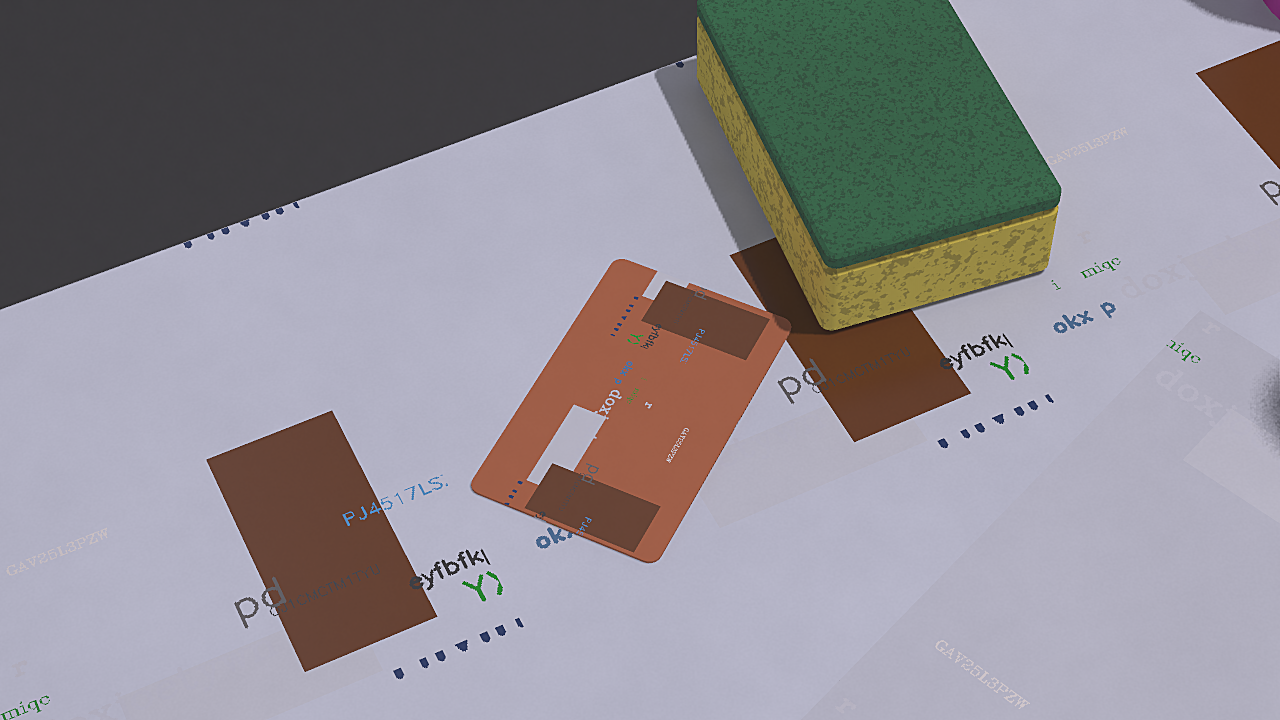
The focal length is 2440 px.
<question>Camera-to-sponge located at (876, 150) range?
A: 652 mm
B: 421 mm</question>
<answer>A</answer>
<question>What's the depth to the card located at (632, 410)?
A: 641 mm
B: 1405 mm</question>
<answer>A</answer>
<question>i need the depth for the point at (70, 706)
A: 591 mm
B: 365 mm</question>
<answer>A</answer>
<question>Depth to the point at (324, 551), please.
A: 1056 mm
B: 210 mm
C: 617 mm
D: 360 mm</question>
<answer>C</answer>
<question>The sponge located at (876, 150) is how far from the card located at (632, 410)?
A: 53 mm
B: 174 mm
C: 96 mm
D: 29 mm</question>
<answer>C</answer>
<question>Say which is nearer to the lens: the point at (1065, 696) or the point at (1231, 30).
A: the point at (1065, 696)
B: the point at (1231, 30)</question>
<answer>A</answer>
<question>What's the length of the vector from the point at (1231, 30) to the point at (626, 420)?
A: 228 mm
B: 483 mm
C: 331 mm
D: 702 mm</question>
<answer>A</answer>
